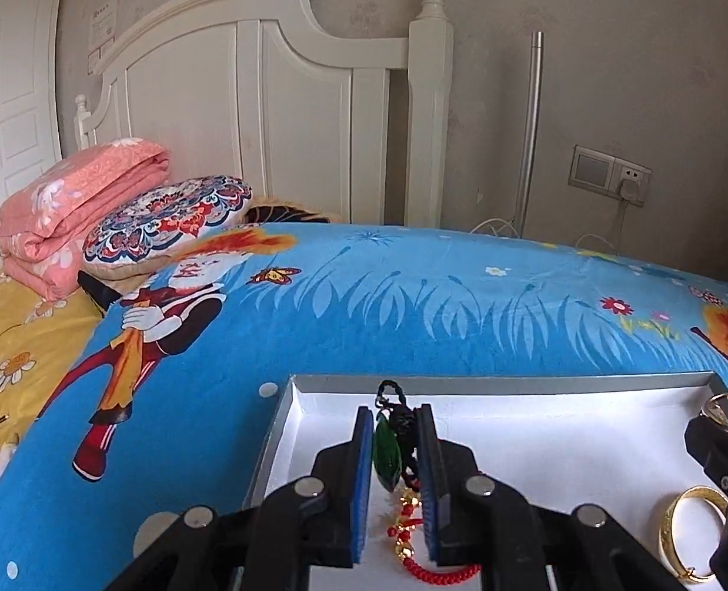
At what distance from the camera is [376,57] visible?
2.054 ft

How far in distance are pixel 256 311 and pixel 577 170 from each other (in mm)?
671

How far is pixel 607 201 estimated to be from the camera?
616mm

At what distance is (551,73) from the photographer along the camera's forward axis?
0.545 meters

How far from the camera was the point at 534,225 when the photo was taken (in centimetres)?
71.2

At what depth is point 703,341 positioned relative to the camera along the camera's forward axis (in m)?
0.242

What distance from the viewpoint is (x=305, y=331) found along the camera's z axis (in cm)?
26.9

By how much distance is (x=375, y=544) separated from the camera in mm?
133

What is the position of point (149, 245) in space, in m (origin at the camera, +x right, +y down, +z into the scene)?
(-0.360, -0.091, 0.530)

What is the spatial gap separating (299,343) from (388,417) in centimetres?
15.3

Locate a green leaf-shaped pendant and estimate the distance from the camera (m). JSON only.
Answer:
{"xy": [386, 455], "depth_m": 0.108}

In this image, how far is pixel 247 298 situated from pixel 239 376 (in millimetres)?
94

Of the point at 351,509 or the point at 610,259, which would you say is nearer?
the point at 351,509

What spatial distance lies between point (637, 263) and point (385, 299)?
1.151ft

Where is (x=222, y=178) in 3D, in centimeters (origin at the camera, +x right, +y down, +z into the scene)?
(-30.3, -25.2, 70.8)

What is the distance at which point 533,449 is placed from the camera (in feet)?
0.547

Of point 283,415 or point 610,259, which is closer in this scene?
point 283,415

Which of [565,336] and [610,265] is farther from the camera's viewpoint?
[610,265]
